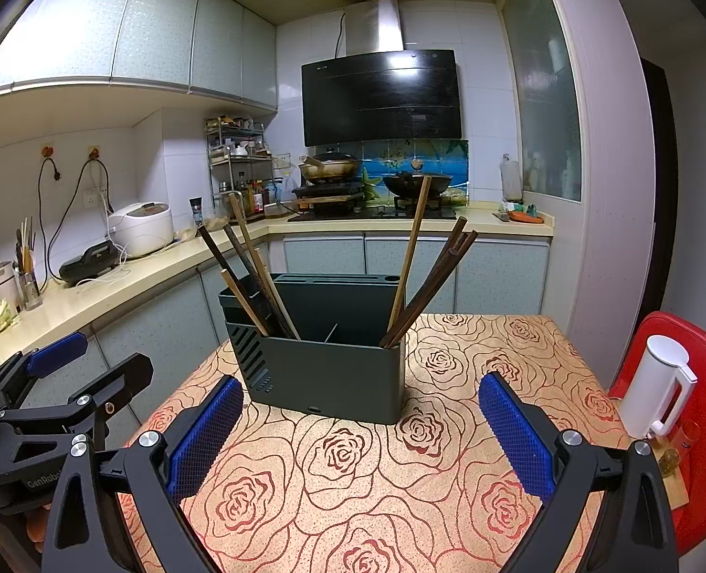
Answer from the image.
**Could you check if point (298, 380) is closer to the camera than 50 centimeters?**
yes

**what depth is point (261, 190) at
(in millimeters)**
approximately 1530 millimeters

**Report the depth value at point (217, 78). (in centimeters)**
approximately 101.9 centimeters

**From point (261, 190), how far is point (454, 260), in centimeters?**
approximately 151.2 centimeters

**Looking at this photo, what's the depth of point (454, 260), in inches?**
approximately 9.4 inches

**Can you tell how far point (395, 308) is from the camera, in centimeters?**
approximately 28.9 centimeters

